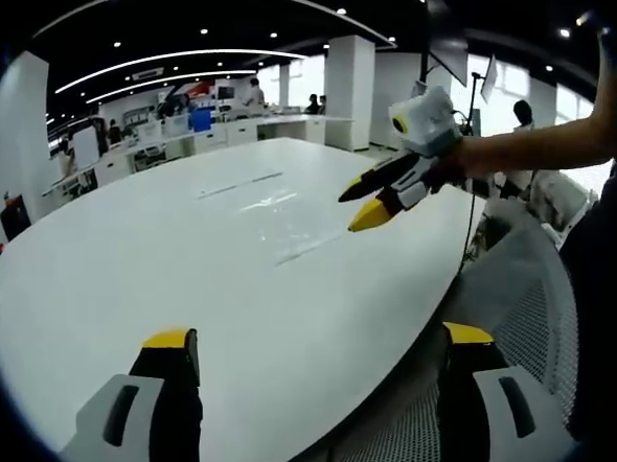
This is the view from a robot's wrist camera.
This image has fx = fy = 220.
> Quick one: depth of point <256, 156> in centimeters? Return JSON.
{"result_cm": 90.8}
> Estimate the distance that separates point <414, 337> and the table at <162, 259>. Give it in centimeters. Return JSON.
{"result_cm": 41.0}
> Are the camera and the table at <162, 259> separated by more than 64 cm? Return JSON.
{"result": false}
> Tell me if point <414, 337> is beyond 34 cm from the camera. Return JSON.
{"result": false}
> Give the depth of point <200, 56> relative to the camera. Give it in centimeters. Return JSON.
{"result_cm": 402.5}
